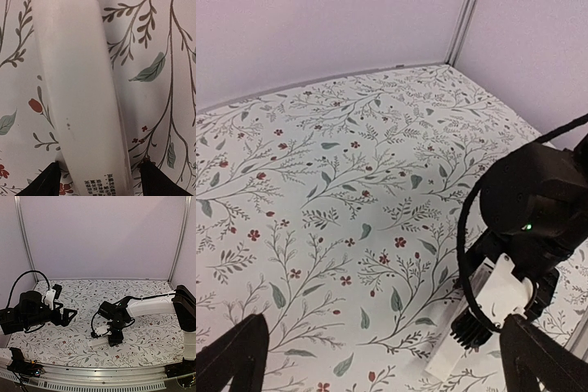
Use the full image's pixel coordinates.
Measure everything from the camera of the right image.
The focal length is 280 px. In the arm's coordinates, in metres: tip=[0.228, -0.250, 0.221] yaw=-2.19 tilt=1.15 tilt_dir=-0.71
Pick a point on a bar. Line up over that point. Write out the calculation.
Bar: at (450, 353)
Going straight down, the gripper lands at: (343, 370)
Gap right in the picture ≈ 0.113 m
Gap up in the picture ≈ 0.019 m
Picture right, in the arm's axes = (cos(yaw), sin(yaw)) = (cos(-2.19), sin(-2.19)) = (-0.580, -0.814)
Picture up, in the arm's axes = (-sin(yaw), cos(yaw)) = (0.814, -0.580)
Move = gap right × picture right + gap up × picture up = 0.113 × (-0.580, -0.814) + 0.019 × (0.814, -0.580) = (-0.050, -0.103) m
Target = tip + move = (0.228, -0.250) + (-0.050, -0.103) = (0.178, -0.353) m
Length of the move = √((-0.050)² + (-0.103)²) = 0.114 m
Already lined up (within 0.02 m)? 0.114 ≥ 0.02, so no
